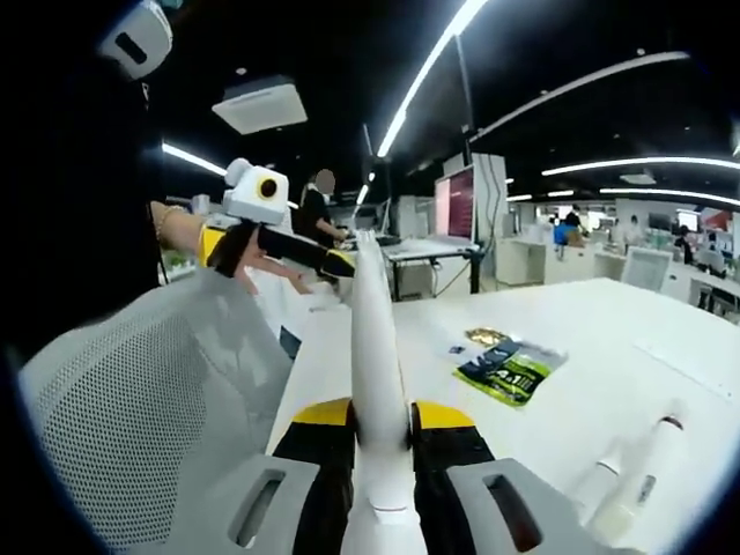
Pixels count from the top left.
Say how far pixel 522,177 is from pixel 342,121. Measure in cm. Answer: 435.0 cm.
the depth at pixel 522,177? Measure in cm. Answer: 481.6 cm.
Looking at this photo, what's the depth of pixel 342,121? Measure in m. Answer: 3.054 m.
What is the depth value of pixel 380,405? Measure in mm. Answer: 92 mm.
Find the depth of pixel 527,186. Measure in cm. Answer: 481.3 cm.
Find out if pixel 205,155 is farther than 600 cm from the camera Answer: No.
